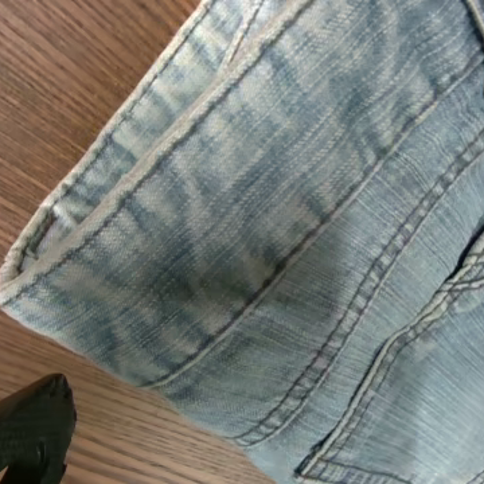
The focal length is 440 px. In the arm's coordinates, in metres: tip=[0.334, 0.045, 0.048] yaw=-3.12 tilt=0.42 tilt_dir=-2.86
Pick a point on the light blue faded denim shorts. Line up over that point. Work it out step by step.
Light blue faded denim shorts: pixel (377, 214)
Spot straight below the gripper: (213, 285)
Gap right in the image ≈ 0.063 m
Gap up in the image ≈ 0.019 m
Image right, in the arm's axes = (cos(yaw), sin(yaw)) = (cos(-3.12), sin(-3.12)) = (-1.000, -0.022)
Image up, in the arm's axes = (-sin(yaw), cos(yaw)) = (0.022, -1.000)
Move = gap right × image right + gap up × image up = 0.063 × (-1.000, -0.022) + 0.019 × (0.022, -1.000) = (-0.063, -0.020) m
Goal = tip + move = (0.334, 0.045) + (-0.063, -0.020) = (0.271, 0.025) m
Length of the move = √((-0.063)² + (-0.020)²) = 0.066 m
Lined up before the move (within 0.02 m)? 0.066 ≥ 0.02, so no
